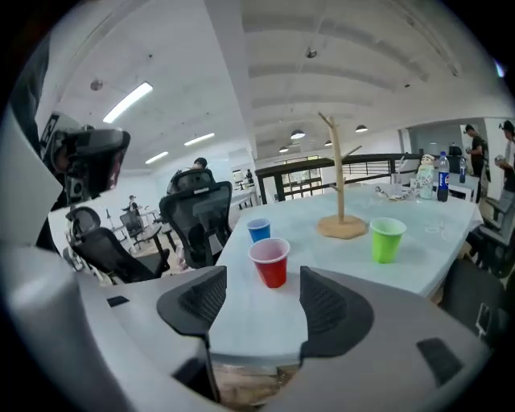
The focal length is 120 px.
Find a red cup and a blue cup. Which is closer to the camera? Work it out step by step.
Red cup: at (269, 253), depth ≈ 25.2 cm
Blue cup: at (258, 228), depth ≈ 34.3 cm
Compare the depths: 25.2 < 34.3
Closer: red cup
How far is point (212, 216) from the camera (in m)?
0.93
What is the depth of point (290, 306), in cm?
16.8
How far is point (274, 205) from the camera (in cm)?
80.3
